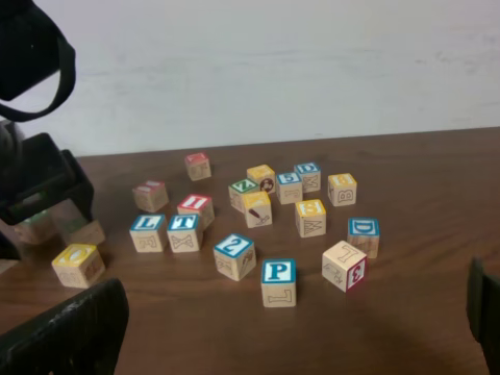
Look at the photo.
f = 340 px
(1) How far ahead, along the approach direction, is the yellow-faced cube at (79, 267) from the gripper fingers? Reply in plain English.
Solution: 18.0 cm along the approach axis.
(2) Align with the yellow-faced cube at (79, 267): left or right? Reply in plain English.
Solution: Left, no doubt.
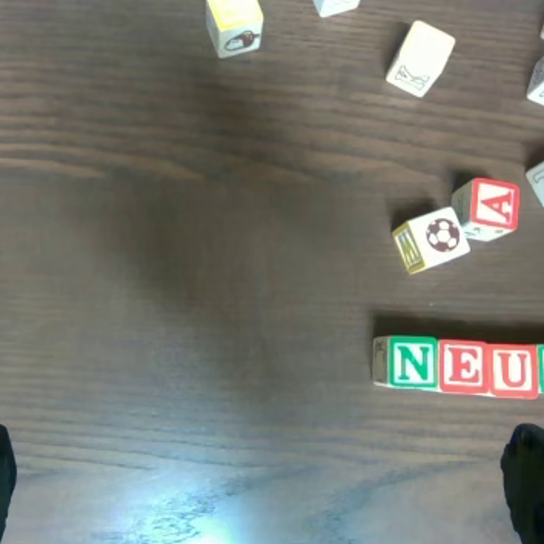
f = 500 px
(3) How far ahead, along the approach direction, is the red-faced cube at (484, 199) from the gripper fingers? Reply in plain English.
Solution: 22.5 cm along the approach axis.
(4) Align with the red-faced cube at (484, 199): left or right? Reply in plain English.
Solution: Right, no doubt.
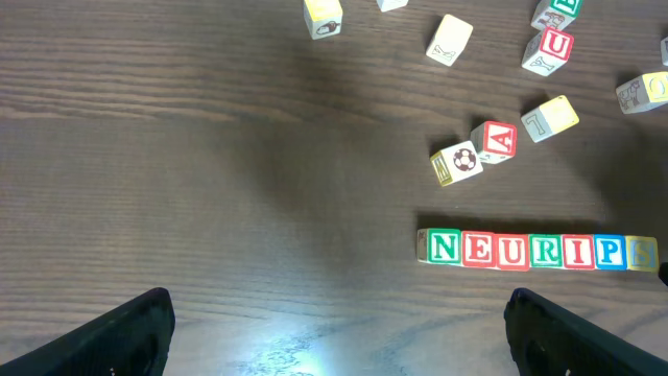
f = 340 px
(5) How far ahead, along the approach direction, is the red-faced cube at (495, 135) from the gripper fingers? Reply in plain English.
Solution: 22.5 cm along the approach axis.
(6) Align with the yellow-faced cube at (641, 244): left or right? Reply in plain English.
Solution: Right, no doubt.
